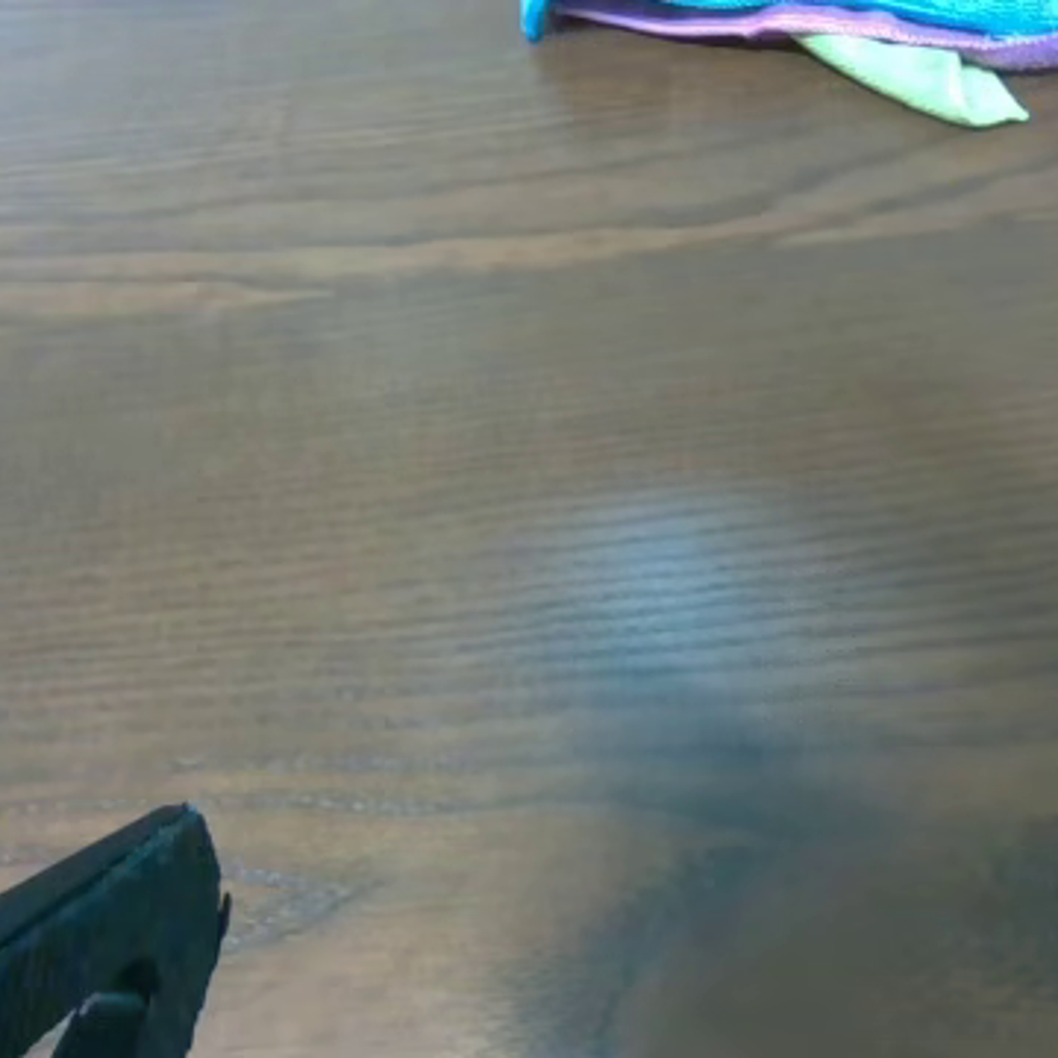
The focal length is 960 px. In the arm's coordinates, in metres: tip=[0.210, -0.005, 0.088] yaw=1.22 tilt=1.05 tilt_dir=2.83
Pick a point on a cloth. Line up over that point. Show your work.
Cloth: at (924, 77)
Spot straight below the gripper: (696, 1027)
Error right in the image: about 0.082 m
Error up in the image: about 0.282 m
Image right, in the arm's axes = (cos(yaw), sin(yaw)) = (cos(1.22), sin(1.22)) = (0.344, 0.939)
Image up, in the arm's axes = (-sin(yaw), cos(yaw)) = (-0.939, 0.344)
Move = error right * image right + error up * image up = 0.082 * (0.344, 0.939) + 0.282 * (-0.939, 0.344) = (-0.237, 0.174) m
New position = tip + move = (0.210, -0.005) + (-0.237, 0.174) = (-0.027, 0.169) m
Distance to move = sqrt((-0.237)^2 + 0.174^2) = 0.294 m
Lined up before moving (within 0.02 m)? 0.294 >= 0.02, so no
